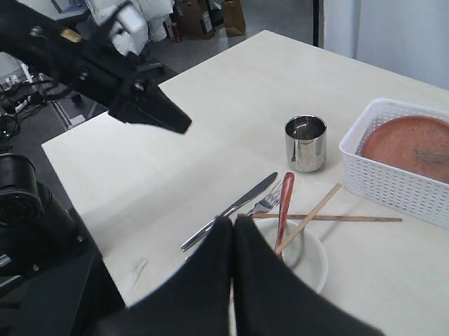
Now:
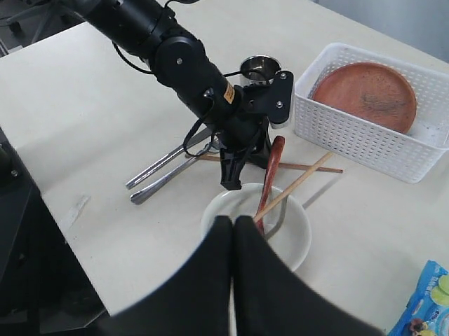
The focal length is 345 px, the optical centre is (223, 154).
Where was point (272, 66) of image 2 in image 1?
[317, 125]
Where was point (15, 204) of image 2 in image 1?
[80, 269]
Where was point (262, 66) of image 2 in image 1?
[306, 124]
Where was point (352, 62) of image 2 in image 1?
[399, 116]
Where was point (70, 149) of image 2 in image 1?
[128, 213]
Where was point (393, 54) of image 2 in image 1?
[442, 104]
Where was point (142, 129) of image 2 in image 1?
[193, 190]
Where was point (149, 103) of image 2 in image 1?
[199, 166]
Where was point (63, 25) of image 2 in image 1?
hidden
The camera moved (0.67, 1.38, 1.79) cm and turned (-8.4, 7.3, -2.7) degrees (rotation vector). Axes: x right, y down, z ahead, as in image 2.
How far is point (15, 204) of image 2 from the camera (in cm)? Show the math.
Match in image 1: (80, 269)
Lens distortion: small
Without the rotation = (80, 269) rotated by (8.4, -7.3, 2.7) degrees = (27, 212)
Shift in x = 27 − 15 = 12 px
Pixels from centre = 27 − 223 = -196 px
Depth = (focal length × move right − pixels from centre × move ahead) ÷ shift = (345 × 0.67 − (-196) × 1.79) ÷ 12 = (231.15 − (-350.84)) ÷ 12 = 581.99 ÷ 12 = 48.5 cm
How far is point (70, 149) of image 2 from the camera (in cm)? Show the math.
Match in image 1: (128, 213)
Lens distortion: small
Without the rotation = (128, 213) rotated by (8.4, -7.3, 2.7) degrees = (79, 158)
Shift in x = 79 − 70 = 9 px, too small to triangulate
Estimated depth ≈ 57.4 cm
